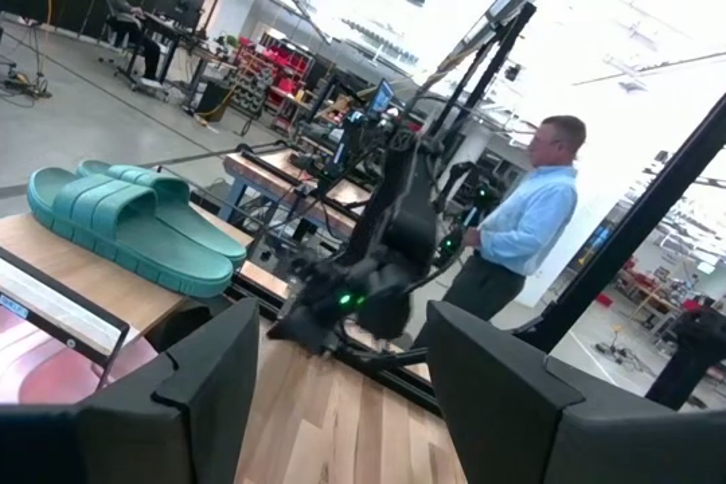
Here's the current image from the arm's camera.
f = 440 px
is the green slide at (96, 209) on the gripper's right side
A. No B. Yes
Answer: A
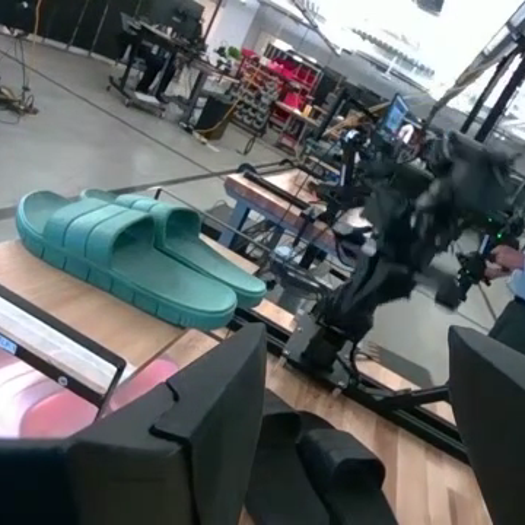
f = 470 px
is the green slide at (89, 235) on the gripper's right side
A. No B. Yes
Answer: A
